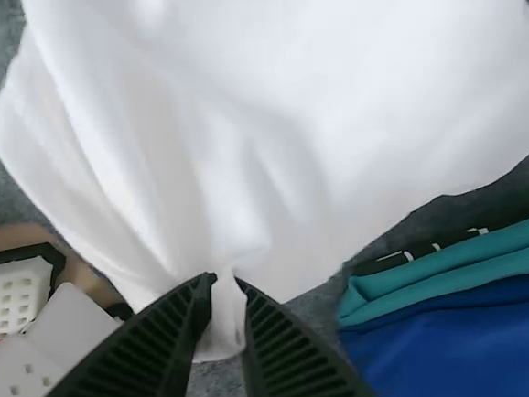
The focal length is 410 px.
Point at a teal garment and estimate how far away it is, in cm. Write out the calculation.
Location: (497, 255)
Endpoints: (430, 255), (443, 295)
Span in the image = √((443 − 430)² + (295 − 255)²) = 42 px
True span ≈ 2.0 cm
Distance from the camera = focal length × true span ÷ span in the image = 410 × 2.0 ÷ 42 = 19.5 cm
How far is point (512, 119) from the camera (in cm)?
19.3
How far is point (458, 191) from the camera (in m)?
0.21
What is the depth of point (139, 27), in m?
0.17
